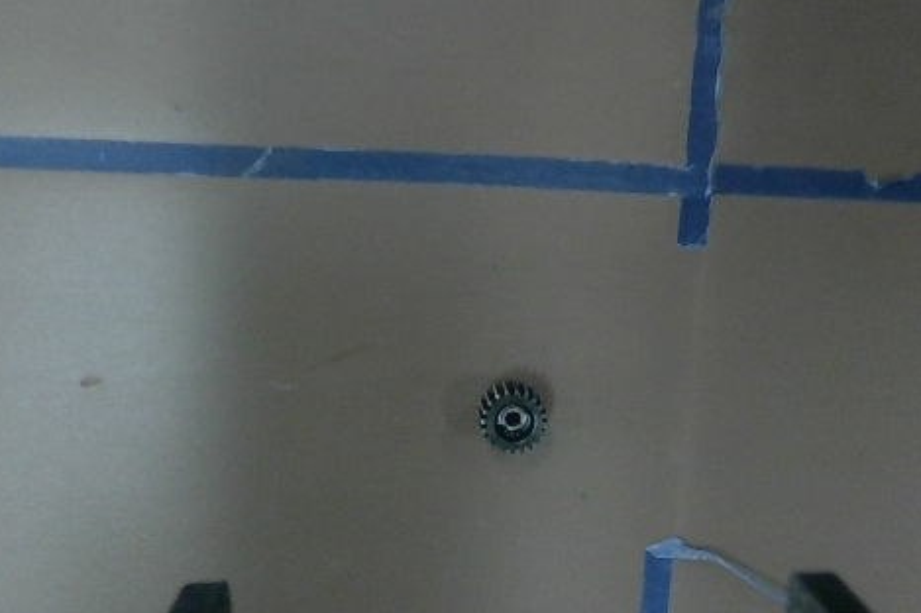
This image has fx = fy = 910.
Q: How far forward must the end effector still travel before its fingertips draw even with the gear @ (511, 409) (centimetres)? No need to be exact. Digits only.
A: 14
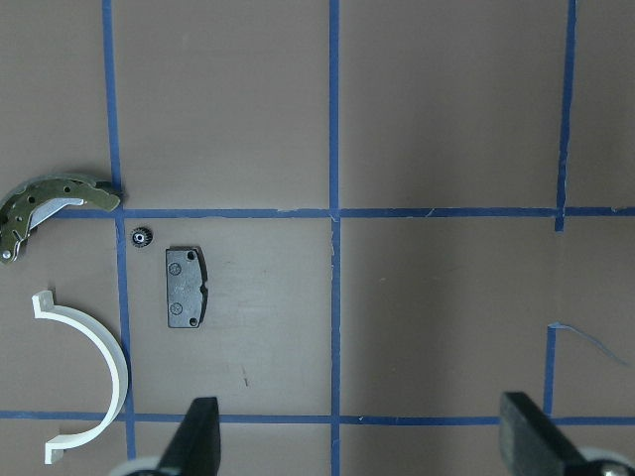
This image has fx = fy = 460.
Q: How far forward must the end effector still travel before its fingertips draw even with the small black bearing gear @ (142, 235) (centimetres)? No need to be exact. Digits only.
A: 35
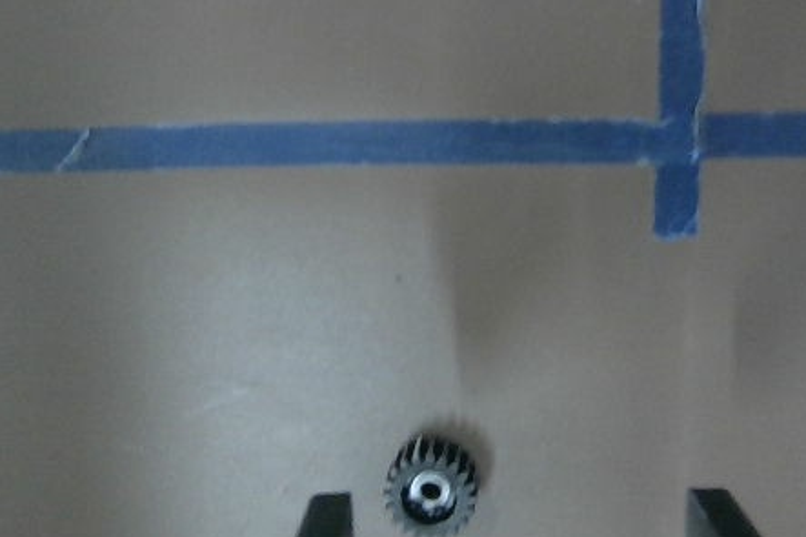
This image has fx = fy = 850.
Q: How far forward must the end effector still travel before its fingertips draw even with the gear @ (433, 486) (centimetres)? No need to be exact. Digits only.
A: 4
